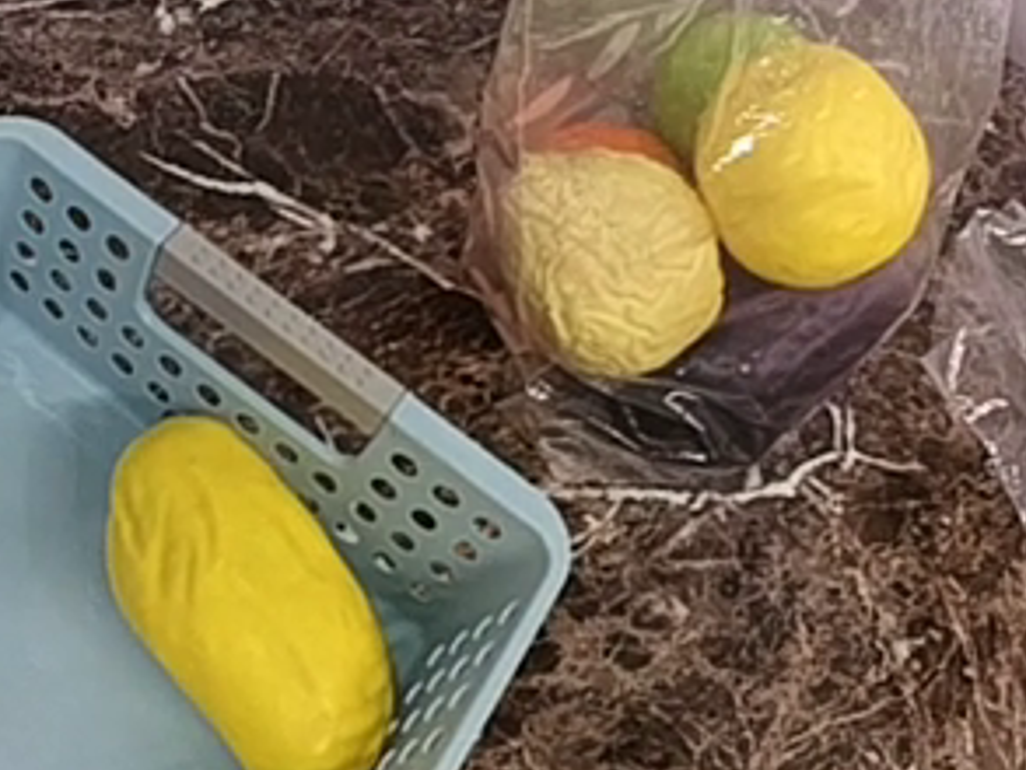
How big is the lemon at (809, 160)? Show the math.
True span ≈ 7.6 cm
Edges: (756, 54), (864, 270)
Apparent span = √((864 - 756)² + (270 - 54)²) = 241 px
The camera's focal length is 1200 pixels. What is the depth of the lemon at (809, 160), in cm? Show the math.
Depth = focal length × true span / apparent span = 1200 × 7.6 / 241 = 37.8 cm
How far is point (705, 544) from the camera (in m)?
0.45
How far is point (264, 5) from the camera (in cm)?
52.0
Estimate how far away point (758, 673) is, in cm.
42.2
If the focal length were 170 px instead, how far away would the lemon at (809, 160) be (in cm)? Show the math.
Depth = focal length × true span / apparent span = 170 × 7.6 / 241 = 5.4 cm
